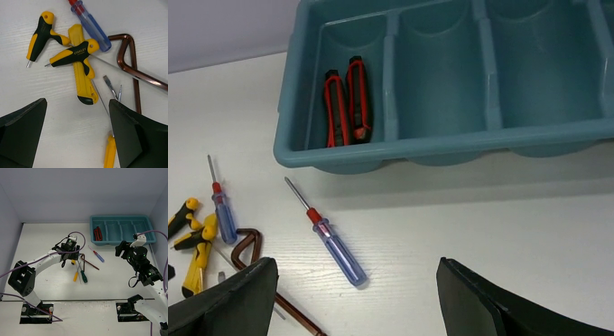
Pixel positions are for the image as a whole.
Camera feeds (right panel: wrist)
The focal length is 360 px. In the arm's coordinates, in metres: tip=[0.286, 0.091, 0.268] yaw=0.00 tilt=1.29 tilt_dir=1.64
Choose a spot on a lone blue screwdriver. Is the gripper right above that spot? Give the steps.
Lone blue screwdriver: pixel (336, 249)
Going straight down, the gripper lands at: (420, 334)
Offset right in the image: about -0.093 m
Offset up in the image: about 0.101 m
Image right, in the arm's axes = (cos(yaw), sin(yaw)) = (cos(0.00), sin(0.00)) = (1.000, 0.000)
Image up, in the arm's axes = (-sin(yaw), cos(yaw)) = (0.000, 1.000)
Move = offset right * image right + offset up * image up = -0.093 * (1.000, 0.000) + 0.101 * (0.000, 1.000) = (-0.093, 0.101) m
Goal = tip + move = (0.286, 0.091) + (-0.093, 0.101) = (0.193, 0.192) m
Length of the move = sqrt((-0.093)^2 + 0.101^2) = 0.137 m
Lined up (within 0.02 m)? 0.137 >= 0.02, so no
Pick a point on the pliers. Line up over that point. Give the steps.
Pliers: pixel (199, 258)
Going straight down, the gripper lands at: (420, 334)
Offset right in the image: about -0.289 m
Offset up in the image: about 0.105 m
Image right, in the arm's axes = (cos(yaw), sin(yaw)) = (cos(0.00), sin(0.00)) = (1.000, 0.000)
Image up, in the arm's axes = (-sin(yaw), cos(yaw)) = (0.000, 1.000)
Move = offset right * image right + offset up * image up = -0.289 * (1.000, 0.000) + 0.105 * (0.000, 1.000) = (-0.289, 0.105) m
Goal = tip + move = (0.286, 0.091) + (-0.289, 0.105) = (-0.003, 0.196) m
Length of the move = sqrt((-0.289)^2 + 0.105^2) = 0.307 m
Lined up before the move (within 0.02 m)? 0.307 >= 0.02, so no
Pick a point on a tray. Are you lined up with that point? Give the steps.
Tray: pixel (431, 150)
Going straight down, the gripper lands at: (420, 334)
Offset right in the image: about 0.033 m
Offset up in the image: about 0.173 m
Image right, in the arm's axes = (cos(yaw), sin(yaw)) = (cos(0.00), sin(0.00)) = (1.000, 0.000)
Image up, in the arm's axes = (-sin(yaw), cos(yaw)) = (0.000, 1.000)
Move = offset right * image right + offset up * image up = 0.033 * (1.000, 0.000) + 0.173 * (0.000, 1.000) = (0.033, 0.173) m
Goal = tip + move = (0.286, 0.091) + (0.033, 0.173) = (0.319, 0.264) m
Length of the move = sqrt(0.033^2 + 0.173^2) = 0.176 m
Lined up (within 0.02 m)? 0.176 >= 0.02, so no
